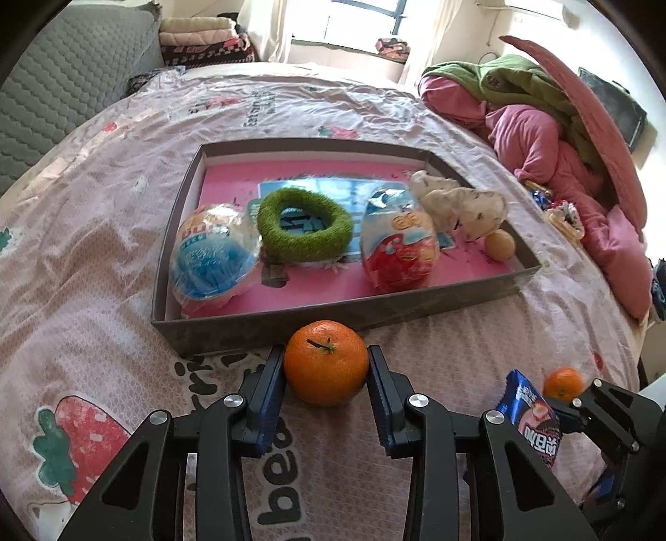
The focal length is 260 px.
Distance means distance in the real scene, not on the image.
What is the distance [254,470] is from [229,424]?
0.05m

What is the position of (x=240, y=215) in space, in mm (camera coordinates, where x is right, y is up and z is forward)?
(-47, 37, 128)

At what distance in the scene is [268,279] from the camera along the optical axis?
0.17m

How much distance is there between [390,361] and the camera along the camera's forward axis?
0.14m

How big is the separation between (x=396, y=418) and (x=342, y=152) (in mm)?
298

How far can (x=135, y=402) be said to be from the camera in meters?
0.10

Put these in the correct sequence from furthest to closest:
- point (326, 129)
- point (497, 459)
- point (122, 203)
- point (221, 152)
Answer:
point (326, 129)
point (221, 152)
point (122, 203)
point (497, 459)

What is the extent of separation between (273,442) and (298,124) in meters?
0.42

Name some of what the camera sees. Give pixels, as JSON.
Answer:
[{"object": "grey cardboard tray", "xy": [333, 316]}]

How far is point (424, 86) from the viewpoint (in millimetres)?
726

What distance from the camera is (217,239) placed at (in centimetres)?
11.6

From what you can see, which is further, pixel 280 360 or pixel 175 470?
pixel 280 360

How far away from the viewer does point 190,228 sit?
0.386ft

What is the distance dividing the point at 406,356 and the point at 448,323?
1.79 inches

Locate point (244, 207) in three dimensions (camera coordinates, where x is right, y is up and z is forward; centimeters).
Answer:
(-7.5, 6.9, 21.1)

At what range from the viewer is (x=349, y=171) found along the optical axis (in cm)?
27.8

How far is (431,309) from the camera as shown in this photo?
0.526ft

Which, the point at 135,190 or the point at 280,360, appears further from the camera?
the point at 135,190
